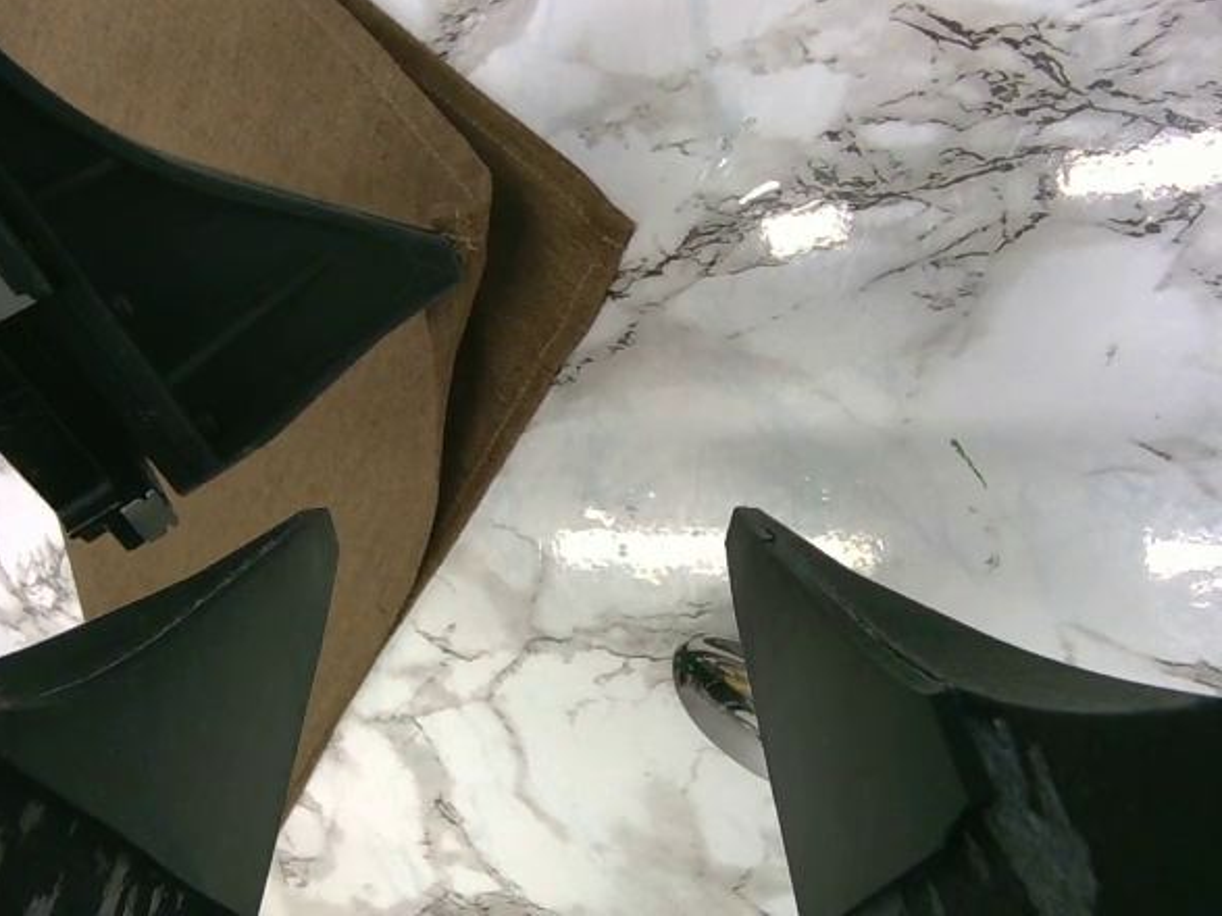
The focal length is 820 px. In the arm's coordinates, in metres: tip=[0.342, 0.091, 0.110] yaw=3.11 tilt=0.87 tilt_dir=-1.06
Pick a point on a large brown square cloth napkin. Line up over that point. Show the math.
Large brown square cloth napkin: at (196, 32)
Where the gripper would land: (719, 444)
Offset right in the picture ≈ -0.204 m
Offset up in the picture ≈ 0.141 m
Picture right, in the arm's axes = (cos(yaw), sin(yaw)) = (cos(3.11), sin(3.11)) = (-1.000, 0.032)
Picture up, in the arm's axes = (-sin(yaw), cos(yaw)) = (-0.032, -1.000)
Move = offset right × picture right + offset up × picture up = -0.204 × (-1.000, 0.032) + 0.141 × (-0.032, -1.000) = (0.199, -0.148) m
New position = tip + move = (0.342, 0.091) + (0.199, -0.148) = (0.541, -0.057) m
Length of the move = √(0.199² + (-0.148)²) = 0.248 m
Already lined up (within 0.02 m)? 0.248 ≥ 0.02, so no
